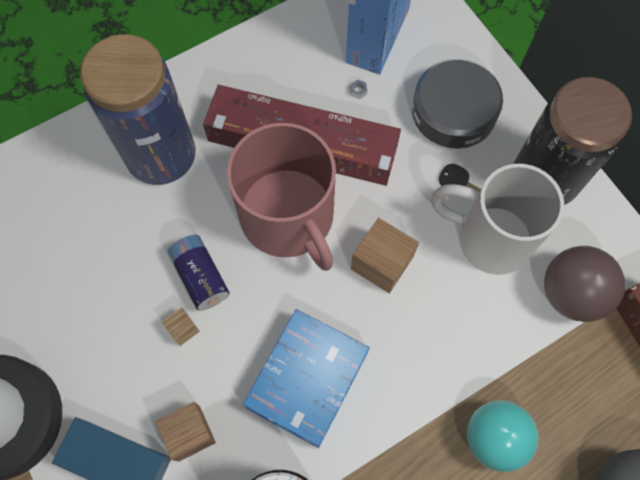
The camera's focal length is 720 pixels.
**Taking the jar at <139, 108> as the reference, how far behind it is the can at <457, 103> in depth? No need to be exact.**
Around 118 mm, I think.

**Taking the ball at <502, 436> as the reference, how far behind it is pixel <310, 53> in depth? No need to be exact.**
Around 182 mm, I think.

**Taking pixel <321, 340> as the reference, how far behind it is pixel <591, 69> in depth? No need to be exact.**
Around 468 mm, I think.

**Taking pixel <88, 465> as the reference, how far behind it is pixel <125, 28> in depth? No need to be exact.**
Around 1291 mm, I think.

**Please tell me the depth of the box at <306, 378> as seen from the camera. No need to be exact.**
It's about 604 mm away.

**Which of pixel <557, 276> or pixel <636, 92> is the shorter distance from the camera?**
That would be pixel <557, 276>.

**So how far is the box at <306, 378> from the ball at <502, 436>? No need to be exact.**
roughly 164 mm

